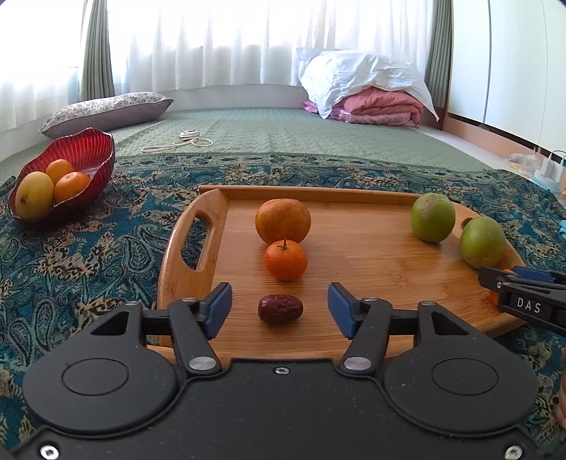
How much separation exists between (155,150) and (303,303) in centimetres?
59.3

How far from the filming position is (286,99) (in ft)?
4.908

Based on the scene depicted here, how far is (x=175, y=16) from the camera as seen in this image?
1.118 metres

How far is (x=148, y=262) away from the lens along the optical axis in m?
0.228

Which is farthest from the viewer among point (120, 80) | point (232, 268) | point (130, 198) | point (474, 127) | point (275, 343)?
point (120, 80)

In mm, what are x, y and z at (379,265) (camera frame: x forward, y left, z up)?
(240, -95, -41)

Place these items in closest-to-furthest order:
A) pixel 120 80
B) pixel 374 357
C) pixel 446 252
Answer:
pixel 374 357
pixel 446 252
pixel 120 80

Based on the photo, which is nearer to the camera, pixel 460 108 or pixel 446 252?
pixel 446 252

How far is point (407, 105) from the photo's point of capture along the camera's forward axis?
1.171 metres

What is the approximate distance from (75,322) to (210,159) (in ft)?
1.407

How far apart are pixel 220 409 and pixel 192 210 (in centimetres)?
22.7

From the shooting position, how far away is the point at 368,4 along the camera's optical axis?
1.173 m

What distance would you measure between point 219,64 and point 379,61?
909 millimetres

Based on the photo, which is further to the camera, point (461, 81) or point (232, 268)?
point (461, 81)

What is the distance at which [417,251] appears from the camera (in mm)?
262

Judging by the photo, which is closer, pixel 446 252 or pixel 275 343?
pixel 275 343

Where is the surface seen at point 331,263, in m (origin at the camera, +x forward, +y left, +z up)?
(0.242, -0.047, -0.038)

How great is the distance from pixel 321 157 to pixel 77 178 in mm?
477

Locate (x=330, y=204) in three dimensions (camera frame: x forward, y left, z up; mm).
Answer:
(348, -66, 24)

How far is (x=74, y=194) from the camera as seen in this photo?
0.287 meters

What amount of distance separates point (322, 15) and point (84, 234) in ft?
5.428

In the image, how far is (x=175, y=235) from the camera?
21.0 centimetres

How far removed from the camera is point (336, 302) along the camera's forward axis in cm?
11.5
